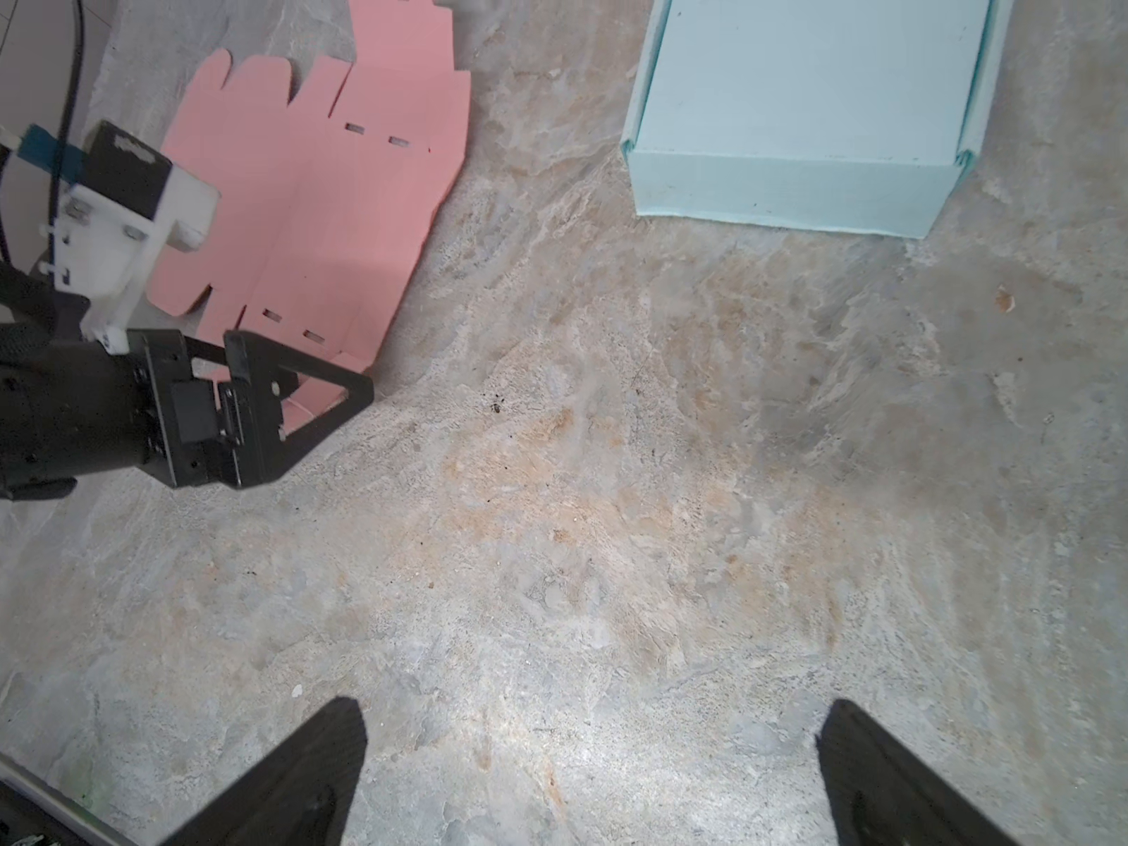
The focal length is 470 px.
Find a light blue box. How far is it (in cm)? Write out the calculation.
Position in the image: (806, 115)
Edge pixels: (633, 93), (986, 120)
Size in the image = √((986 − 633)² + (120 − 93)²) = 354 px
Physical size ≈ 15.6 cm
Distance = focal length × physical size ÷ size in the image = 470 × 15.6 ÷ 354 = 20.7 cm
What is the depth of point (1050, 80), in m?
0.23
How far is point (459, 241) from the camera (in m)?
0.32
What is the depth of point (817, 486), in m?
0.23
